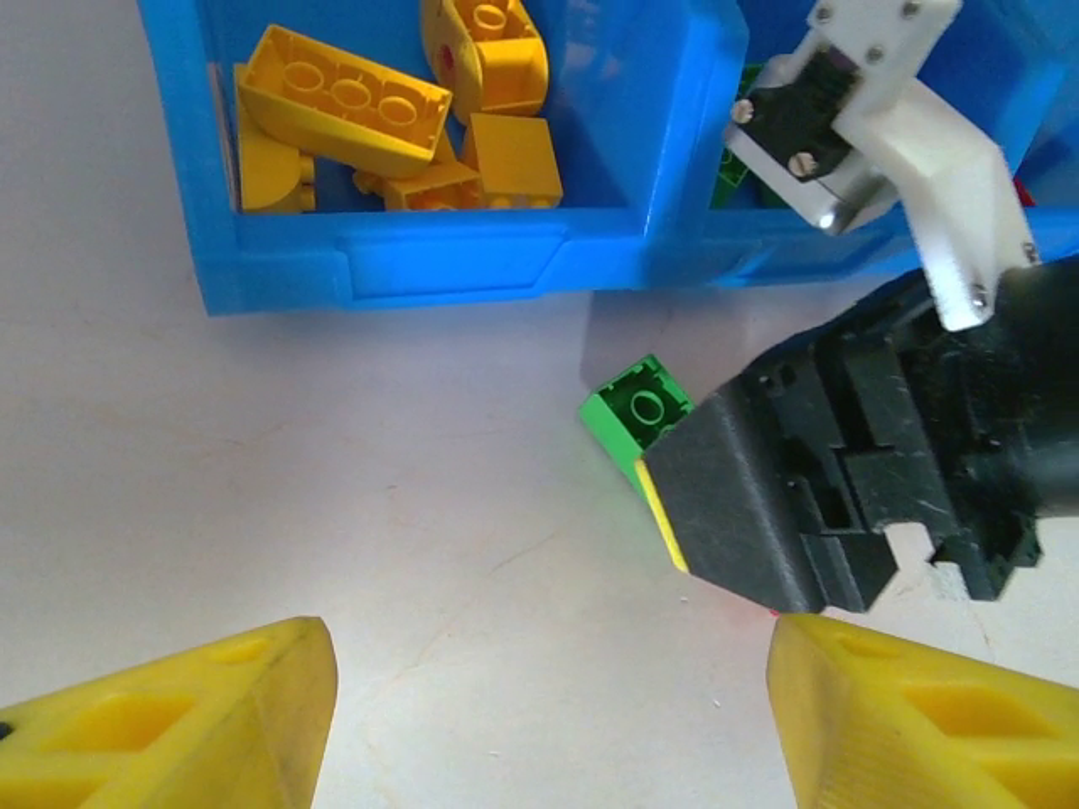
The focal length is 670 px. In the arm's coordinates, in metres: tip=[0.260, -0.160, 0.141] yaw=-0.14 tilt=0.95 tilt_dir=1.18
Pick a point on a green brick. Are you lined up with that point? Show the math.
Green brick: at (643, 403)
Going straight down, the gripper lands at: (416, 695)
Gap right in the picture ≈ 0.072 m
Gap up in the picture ≈ 0.098 m
Picture right, in the arm's axes = (cos(yaw), sin(yaw)) = (cos(-0.14), sin(-0.14)) = (0.990, -0.140)
Picture up, in the arm's axes = (-sin(yaw), cos(yaw)) = (0.140, 0.990)
Move = gap right × picture right + gap up × picture up = 0.072 × (0.990, -0.140) + 0.098 × (0.140, 0.990) = (0.085, 0.087) m
Goal = tip + move = (0.260, -0.160) + (0.085, 0.087) = (0.345, -0.073) m
Length of the move = √(0.085² + 0.087²) = 0.122 m
Lined up (within 0.02 m)? 0.122 ≥ 0.02, so no
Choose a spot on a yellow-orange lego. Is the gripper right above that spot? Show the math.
Yellow-orange lego: at (343, 108)
Going straight down, the gripper lands at: (416, 695)
Gap right in the picture ≈ -0.046 m
Gap up in the picture ≈ 0.172 m
Picture right, in the arm's axes = (cos(yaw), sin(yaw)) = (cos(-0.14), sin(-0.14)) = (0.990, -0.140)
Picture up, in the arm's axes = (-sin(yaw), cos(yaw)) = (0.140, 0.990)
Move = gap right × picture right + gap up × picture up = -0.046 × (0.990, -0.140) + 0.172 × (0.140, 0.990) = (-0.021, 0.177) m
Goal = tip + move = (0.260, -0.160) + (-0.021, 0.177) = (0.239, 0.017) m
Length of the move = √((-0.021)² + 0.177²) = 0.178 m
Lined up (within 0.02 m)? 0.178 ≥ 0.02, so no
